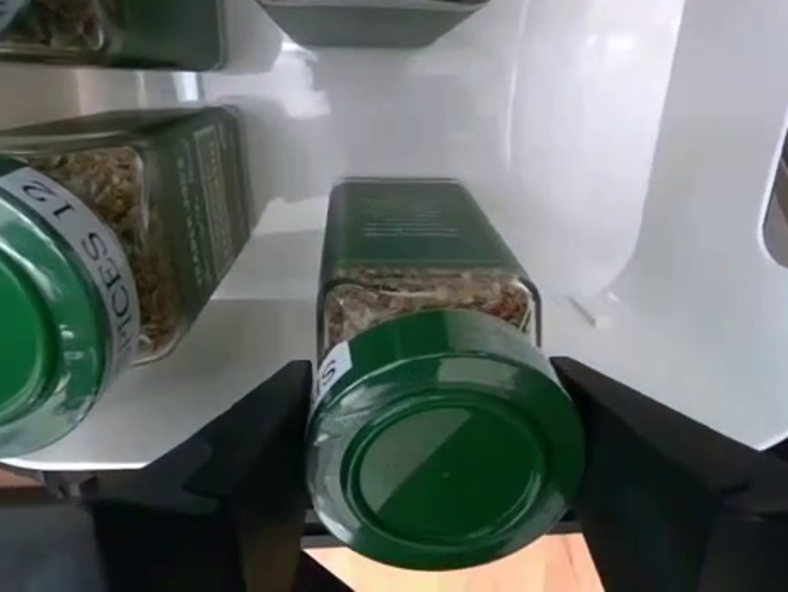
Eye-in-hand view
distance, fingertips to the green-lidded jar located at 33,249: 7.1 centimetres
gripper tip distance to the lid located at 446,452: 3.2 centimetres
